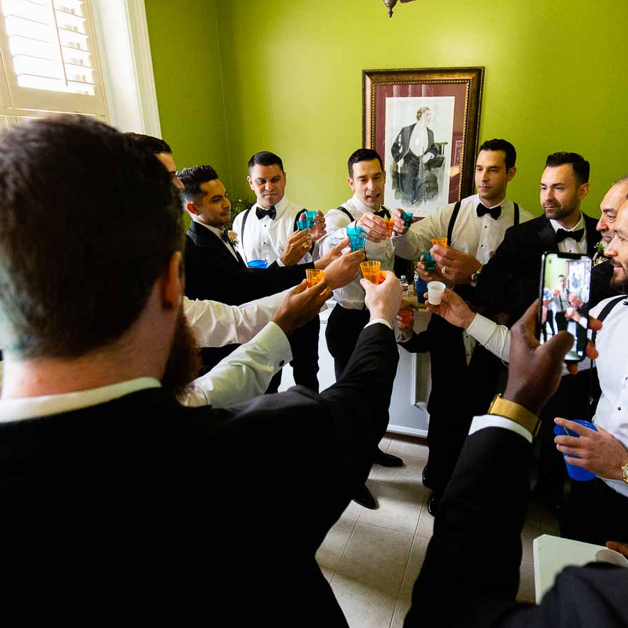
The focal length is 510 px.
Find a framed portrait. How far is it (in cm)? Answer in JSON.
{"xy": [424, 133], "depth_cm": 297.6}
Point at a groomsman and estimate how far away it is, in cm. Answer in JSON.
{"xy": [461, 267], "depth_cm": 206.6}
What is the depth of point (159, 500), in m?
0.613
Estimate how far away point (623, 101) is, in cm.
265.2
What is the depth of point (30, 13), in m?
2.114
